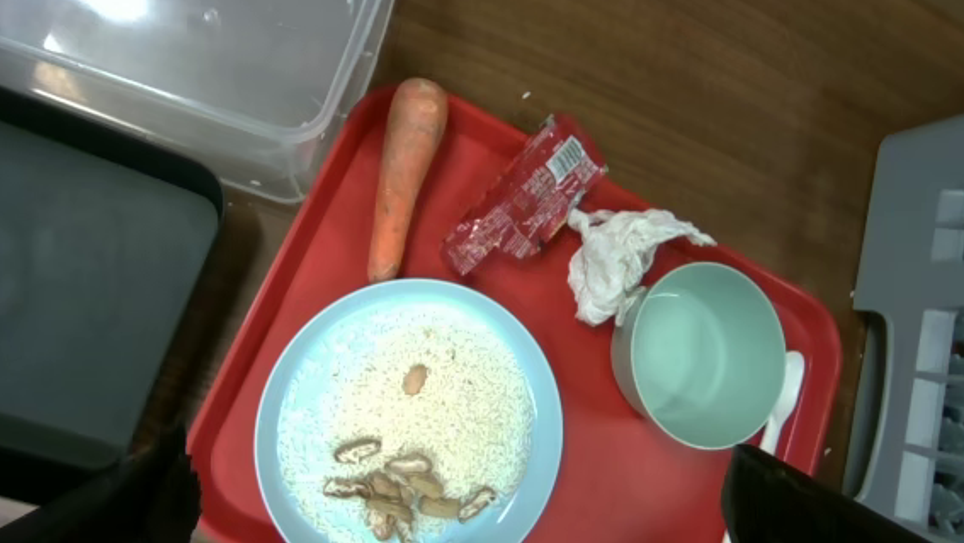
wrist view, fingers at the carrot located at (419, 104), up or down?
=> up
sideways move needed to align with the carrot in inches? Leave out the unit. Positive means right.
=> -1.0
With 7 inches more along my pointing direction, would I still be short of the white tissue? True or false?
=> True
I'm trying to aim at the red serving tray located at (631, 525) — tell me the sideways and up/down shift. Give it in inches. Leave out the unit. Count right and down as positive.
=> [4.7, 9.6]
lateral delta fingertips to the white tissue
Give it in inches. Leave out the unit. Use signs: + is right.
=> 4.3
What's the gripper-frame vertical offset between the gripper's line and the pale blue plate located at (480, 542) in inches? Leave out the unit. Positive means down.
=> 8.8
What is the distance that the fingertips are from the black tray located at (68, 215) in inches? Leave out the unit.
=> 12.4
